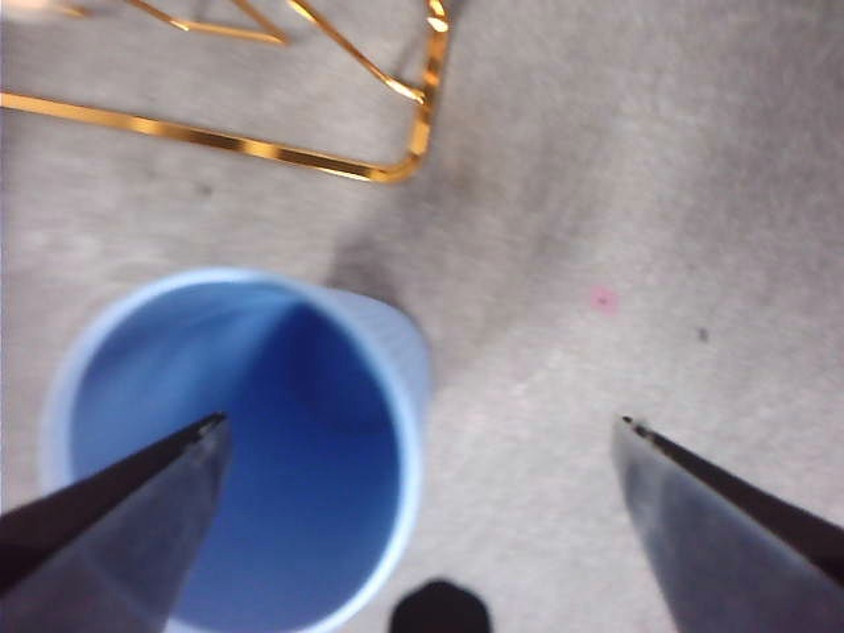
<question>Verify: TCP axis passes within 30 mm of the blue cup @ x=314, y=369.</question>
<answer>no</answer>
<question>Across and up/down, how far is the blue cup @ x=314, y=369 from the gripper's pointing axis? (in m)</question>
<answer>0.046 m left, then 0.031 m down</answer>
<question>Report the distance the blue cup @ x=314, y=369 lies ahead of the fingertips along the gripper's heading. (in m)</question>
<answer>roughly 0.093 m</answer>
